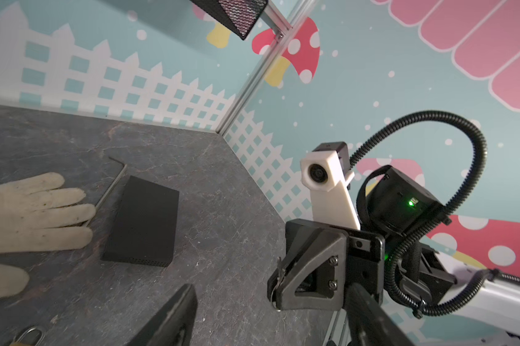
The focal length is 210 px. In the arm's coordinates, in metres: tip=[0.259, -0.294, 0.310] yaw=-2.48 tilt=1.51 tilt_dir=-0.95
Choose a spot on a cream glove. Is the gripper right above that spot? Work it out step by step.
Cream glove: at (24, 211)
Where the gripper would land: below the image
Offset right in the image: about -0.211 m
Offset up in the image: about 0.175 m
Image right, in the arm's axes = (cos(yaw), sin(yaw)) = (cos(-2.48), sin(-2.48)) = (-0.789, -0.614)
Image up, in the arm's axes = (-sin(yaw), cos(yaw)) = (0.614, -0.789)
Move = offset right * image right + offset up * image up = -0.211 * (-0.789, -0.614) + 0.175 * (0.614, -0.789) = (0.274, -0.009) m
New position = tip + move = (0.259, -0.294) + (0.274, -0.009) = (0.533, -0.303) m
Distance to move = sqrt(0.274^2 + (-0.009)^2) = 0.274 m
Lined up (within 0.02 m)? 0.274 >= 0.02, so no
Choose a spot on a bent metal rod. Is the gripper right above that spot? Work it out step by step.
Bent metal rod: at (110, 188)
Where the gripper would land: below the image
Offset right in the image: about -0.159 m
Offset up in the image: about 0.276 m
Image right, in the arm's axes = (cos(yaw), sin(yaw)) = (cos(-2.48), sin(-2.48)) = (-0.789, -0.614)
Image up, in the arm's axes = (-sin(yaw), cos(yaw)) = (0.614, -0.789)
Move = offset right * image right + offset up * image up = -0.159 * (-0.789, -0.614) + 0.276 * (0.614, -0.789) = (0.295, -0.120) m
New position = tip + move = (0.259, -0.294) + (0.295, -0.120) = (0.554, -0.414) m
Distance to move = sqrt(0.295^2 + (-0.120)^2) = 0.318 m
Lined up (within 0.02 m)? 0.318 >= 0.02, so no
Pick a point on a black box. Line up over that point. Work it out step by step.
Black box: at (144, 224)
Where the gripper would land: below the image
Offset right in the image: about -0.074 m
Offset up in the image: about 0.226 m
Image right, in the arm's axes = (cos(yaw), sin(yaw)) = (cos(-2.48), sin(-2.48)) = (-0.789, -0.614)
Image up, in the arm's axes = (-sin(yaw), cos(yaw)) = (0.614, -0.789)
Move = offset right * image right + offset up * image up = -0.074 * (-0.789, -0.614) + 0.226 * (0.614, -0.789) = (0.197, -0.133) m
New position = tip + move = (0.259, -0.294) + (0.197, -0.133) = (0.456, -0.427) m
Distance to move = sqrt(0.197^2 + (-0.133)^2) = 0.238 m
Already lined up (within 0.02 m)? 0.238 >= 0.02, so no
